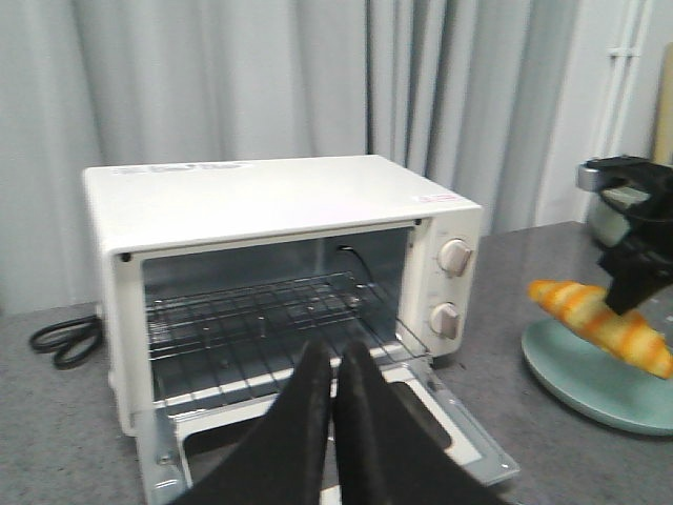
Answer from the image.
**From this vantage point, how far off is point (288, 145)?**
71.6 centimetres

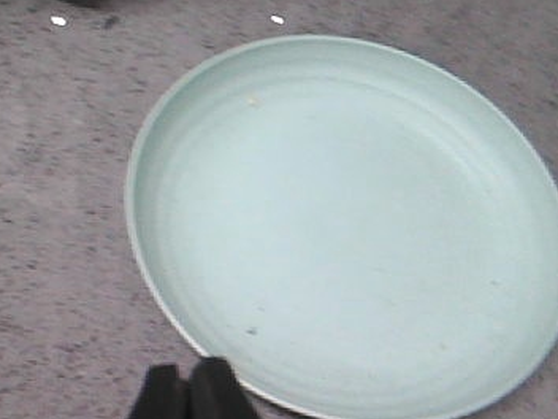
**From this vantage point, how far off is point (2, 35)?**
40.0 centimetres

